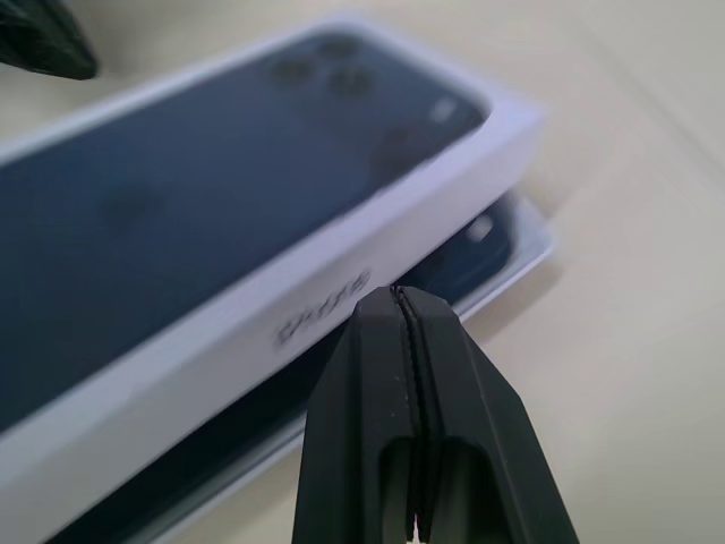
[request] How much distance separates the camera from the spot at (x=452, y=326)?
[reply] 7.4cm.
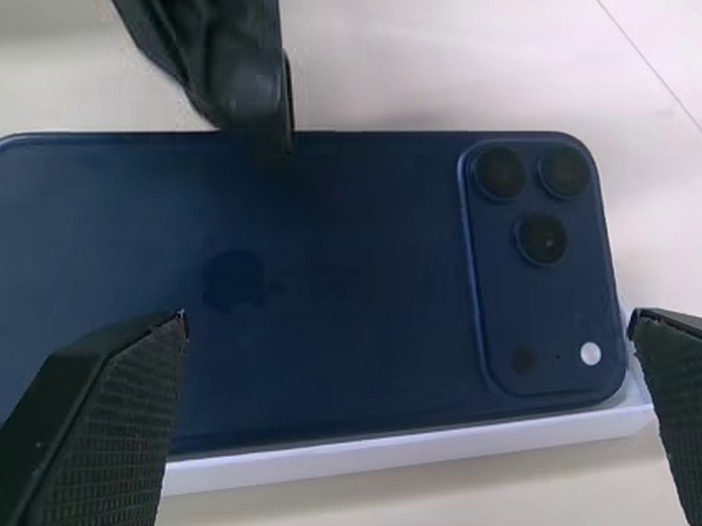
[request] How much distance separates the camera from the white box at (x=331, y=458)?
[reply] 14.8cm.
